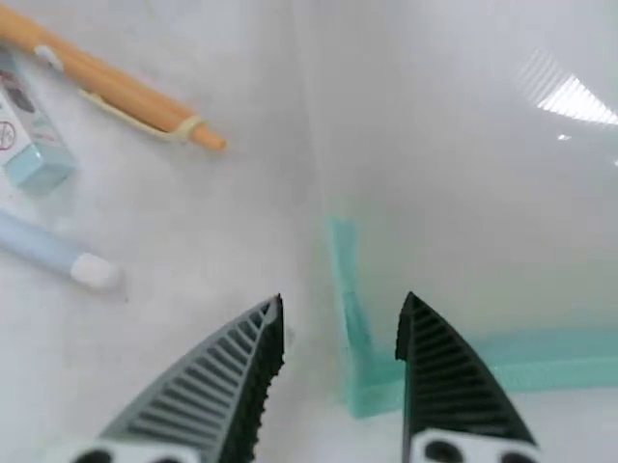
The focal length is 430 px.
Estimate the distance from the camera to the yellow pen at pixel (107, 83). In centimeters, please. A rough figure will do. Say it as you would aloud.
Answer:
sixteen centimetres
Where along the depth axis is the spot at pixel (66, 302), counting from the camera? In centimeters, please. A rough figure will do. Say it as you would aloud.
Answer:
eighteen centimetres
Distance from camera: which is greater, the spot at pixel (78, 359) or the spot at pixel (561, 149)?
Answer:
the spot at pixel (78, 359)
From this vantage point, how far off is the spot at pixel (321, 207)? In centimeters, please. A rough figure will do. Say it as you would aloud.
Answer:
sixteen centimetres
